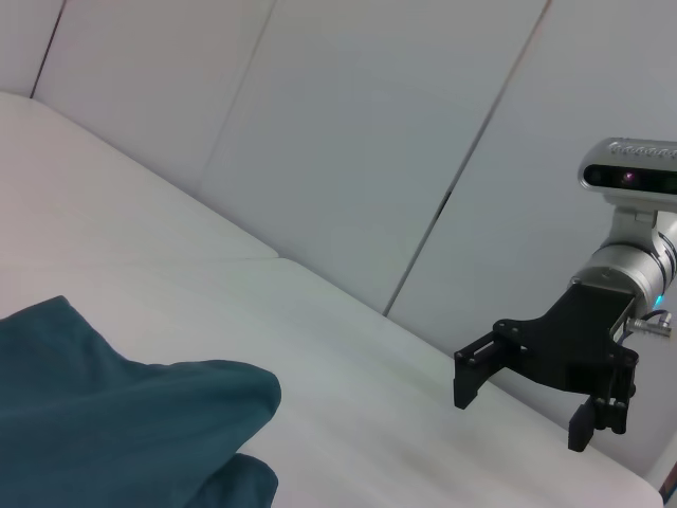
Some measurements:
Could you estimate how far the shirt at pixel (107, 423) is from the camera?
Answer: That's 40.9 centimetres.
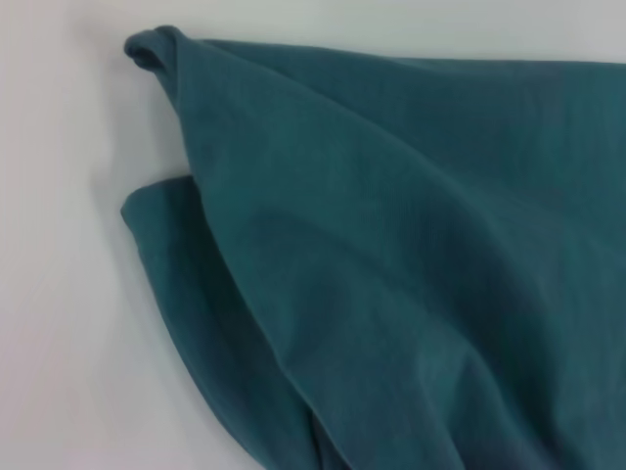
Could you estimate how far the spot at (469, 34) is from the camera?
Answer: That's 30.3 centimetres.
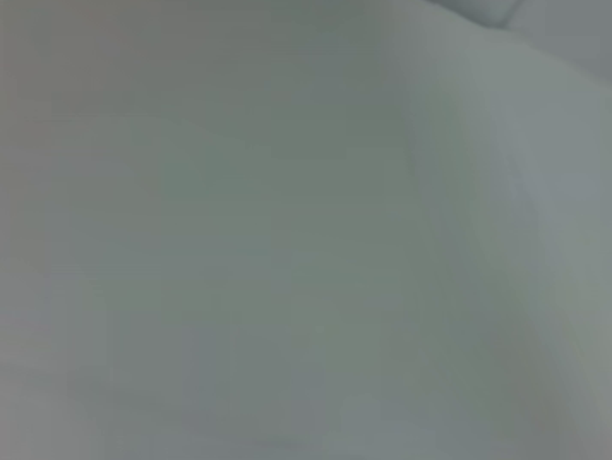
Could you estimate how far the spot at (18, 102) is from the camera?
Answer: That's 50.1 centimetres.
